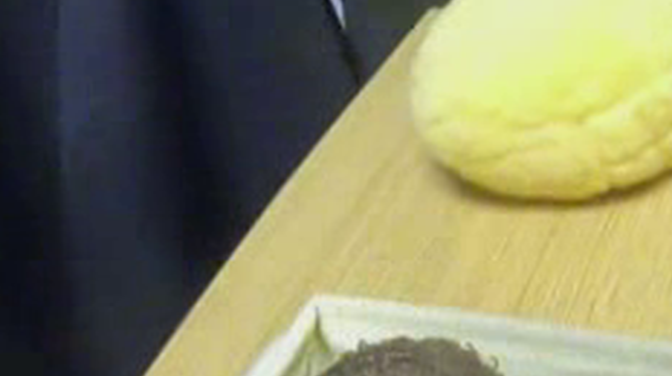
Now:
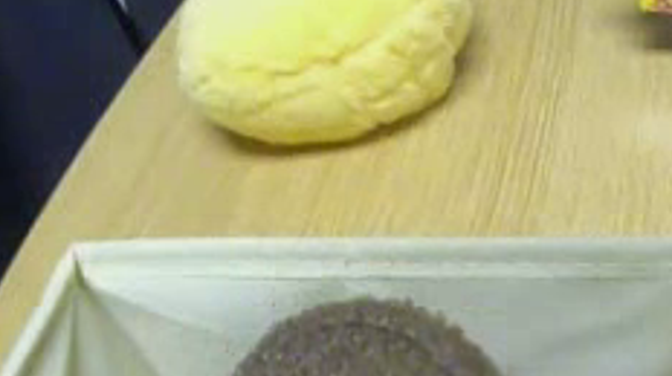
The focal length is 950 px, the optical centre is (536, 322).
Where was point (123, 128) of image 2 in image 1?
[342, 155]
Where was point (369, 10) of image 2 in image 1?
[619, 70]
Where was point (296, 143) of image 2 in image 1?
[527, 196]
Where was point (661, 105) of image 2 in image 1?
out of view
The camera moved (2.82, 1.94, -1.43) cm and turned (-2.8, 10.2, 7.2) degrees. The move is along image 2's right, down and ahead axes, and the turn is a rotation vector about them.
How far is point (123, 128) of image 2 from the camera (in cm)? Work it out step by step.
In image 1: (342, 155)
Lens distortion: too large to triangulate
Depth ≈ 55.8 cm
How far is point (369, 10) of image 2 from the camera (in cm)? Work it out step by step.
In image 1: (619, 70)
Lens distortion: too large to triangulate
Depth ≈ 45.0 cm
